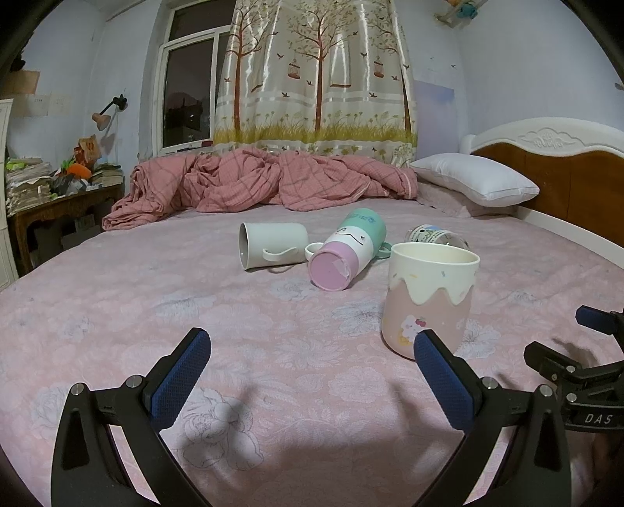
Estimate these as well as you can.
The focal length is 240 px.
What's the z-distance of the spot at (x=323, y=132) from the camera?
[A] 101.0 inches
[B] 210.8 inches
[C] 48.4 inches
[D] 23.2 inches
[C] 48.4 inches
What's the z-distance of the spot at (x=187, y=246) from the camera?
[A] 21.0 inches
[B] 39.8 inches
[A] 21.0 inches
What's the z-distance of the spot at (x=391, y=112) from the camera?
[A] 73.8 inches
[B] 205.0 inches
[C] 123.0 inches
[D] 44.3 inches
[D] 44.3 inches
